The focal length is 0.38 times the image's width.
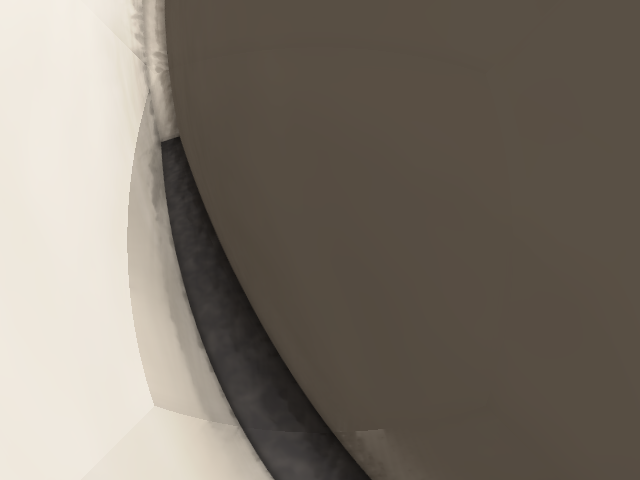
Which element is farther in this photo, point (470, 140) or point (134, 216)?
point (134, 216)

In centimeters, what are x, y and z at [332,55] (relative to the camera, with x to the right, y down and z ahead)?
(0.4, -6.0, 6.4)

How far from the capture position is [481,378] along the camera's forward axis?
0.06m

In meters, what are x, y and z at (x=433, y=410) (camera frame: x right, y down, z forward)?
(0.052, 0.078, 0.085)

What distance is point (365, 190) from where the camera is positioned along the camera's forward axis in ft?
0.26

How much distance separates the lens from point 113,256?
201 mm

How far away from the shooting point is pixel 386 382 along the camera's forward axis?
115mm

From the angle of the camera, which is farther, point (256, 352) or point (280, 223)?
point (256, 352)

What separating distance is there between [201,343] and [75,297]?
18.44 inches

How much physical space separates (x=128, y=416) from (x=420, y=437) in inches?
7.43

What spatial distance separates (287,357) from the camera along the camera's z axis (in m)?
0.42

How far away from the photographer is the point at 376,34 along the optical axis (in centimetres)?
4.8

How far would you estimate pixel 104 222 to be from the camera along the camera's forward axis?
199 millimetres

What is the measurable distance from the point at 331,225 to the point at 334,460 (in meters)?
0.51

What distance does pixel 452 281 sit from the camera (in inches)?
2.36

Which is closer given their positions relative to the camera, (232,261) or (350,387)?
(350,387)

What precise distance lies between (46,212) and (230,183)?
0.672 ft

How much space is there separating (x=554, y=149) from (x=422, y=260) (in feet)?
0.16

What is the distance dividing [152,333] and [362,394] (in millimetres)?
246

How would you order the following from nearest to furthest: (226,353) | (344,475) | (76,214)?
(76,214)
(344,475)
(226,353)

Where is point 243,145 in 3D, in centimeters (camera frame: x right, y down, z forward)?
(-6.0, -7.4, 17.7)

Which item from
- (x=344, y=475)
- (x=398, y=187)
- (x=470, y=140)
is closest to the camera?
(x=470, y=140)

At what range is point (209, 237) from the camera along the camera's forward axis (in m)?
0.79
